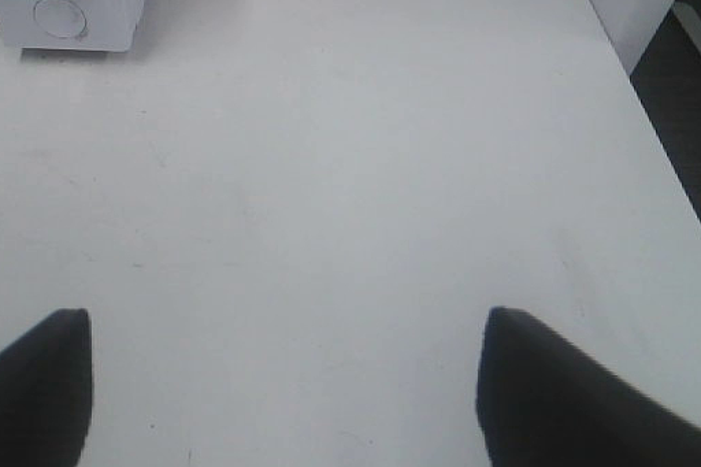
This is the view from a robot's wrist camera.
lateral correction for the round button at pixel (59, 15)	Left.
the round button at pixel (59, 15) approach-axis distance ahead of gripper	39.8 cm.
